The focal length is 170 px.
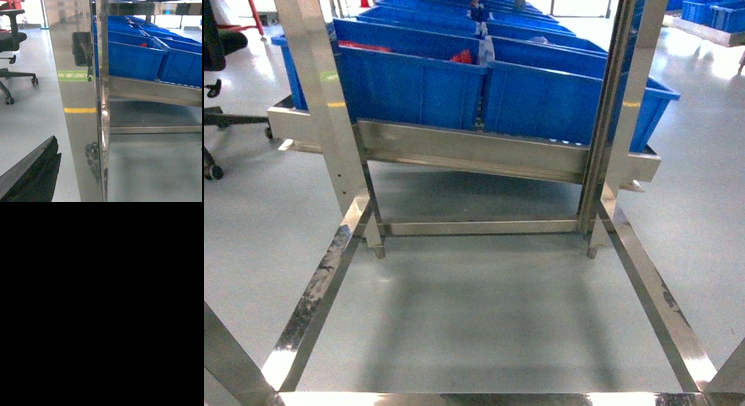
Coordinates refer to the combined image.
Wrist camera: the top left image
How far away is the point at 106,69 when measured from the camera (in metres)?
0.669

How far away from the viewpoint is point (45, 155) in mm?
84

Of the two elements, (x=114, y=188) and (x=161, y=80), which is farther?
(x=161, y=80)

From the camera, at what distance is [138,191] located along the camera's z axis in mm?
656

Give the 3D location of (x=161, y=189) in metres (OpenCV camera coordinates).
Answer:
(0.245, 0.361, 0.658)

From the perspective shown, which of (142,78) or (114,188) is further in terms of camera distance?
(142,78)

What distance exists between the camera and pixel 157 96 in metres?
0.870

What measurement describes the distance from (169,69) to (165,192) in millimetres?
575

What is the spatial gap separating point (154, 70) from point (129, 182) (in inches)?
21.32

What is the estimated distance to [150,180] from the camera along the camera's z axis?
0.694 m

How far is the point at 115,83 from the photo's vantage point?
2.777ft

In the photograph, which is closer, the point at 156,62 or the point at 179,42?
the point at 156,62

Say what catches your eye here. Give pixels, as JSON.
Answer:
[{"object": "steel post", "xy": [81, 101]}]

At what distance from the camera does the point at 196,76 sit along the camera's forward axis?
85.6 cm

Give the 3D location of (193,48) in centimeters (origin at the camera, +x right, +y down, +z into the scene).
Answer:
(61.5, -35.6, 108.7)

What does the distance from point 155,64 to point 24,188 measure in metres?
0.843

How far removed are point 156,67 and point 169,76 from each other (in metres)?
0.095

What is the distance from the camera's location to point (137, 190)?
66.0 centimetres
